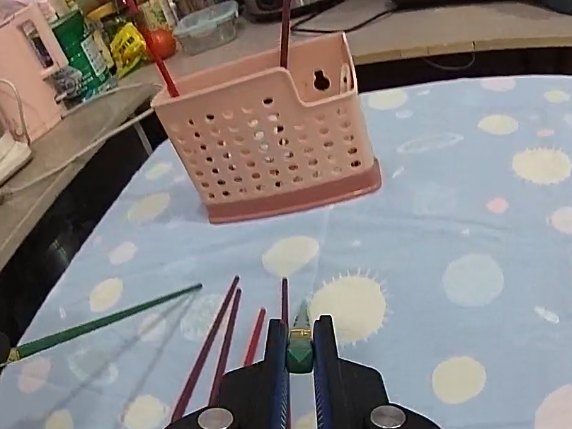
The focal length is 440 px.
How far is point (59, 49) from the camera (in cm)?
70.8
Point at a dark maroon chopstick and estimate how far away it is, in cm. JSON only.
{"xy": [190, 384], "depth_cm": 31.2}
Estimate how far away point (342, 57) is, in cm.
39.4
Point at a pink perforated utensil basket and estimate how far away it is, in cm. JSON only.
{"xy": [264, 137], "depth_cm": 38.9}
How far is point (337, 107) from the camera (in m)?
0.370
